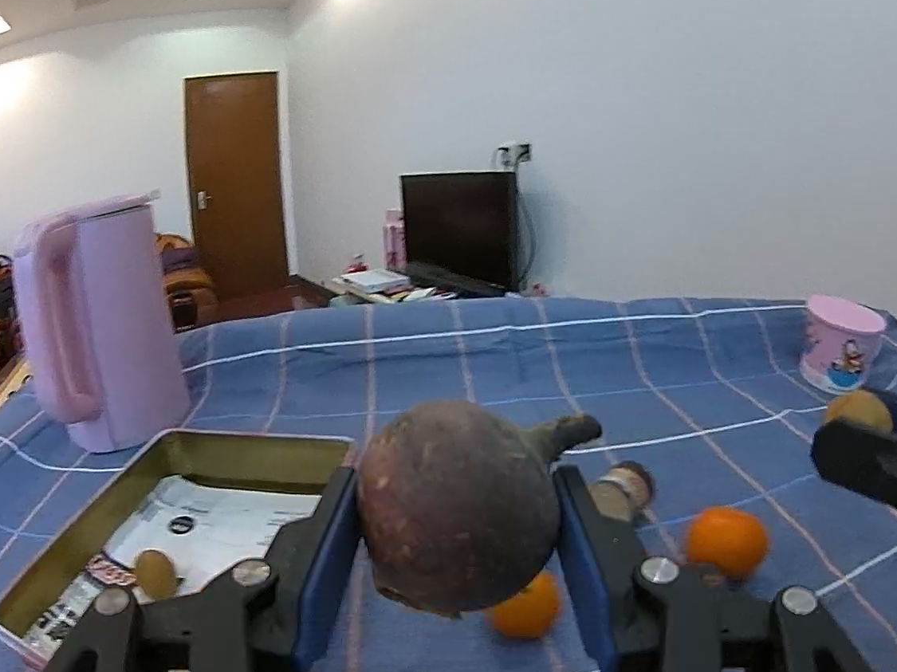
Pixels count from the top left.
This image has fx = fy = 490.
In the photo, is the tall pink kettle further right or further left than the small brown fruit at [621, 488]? Left
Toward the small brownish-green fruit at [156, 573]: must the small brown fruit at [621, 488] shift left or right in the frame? Left
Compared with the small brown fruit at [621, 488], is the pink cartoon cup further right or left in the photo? Right
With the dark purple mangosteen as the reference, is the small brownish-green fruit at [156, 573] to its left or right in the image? Left
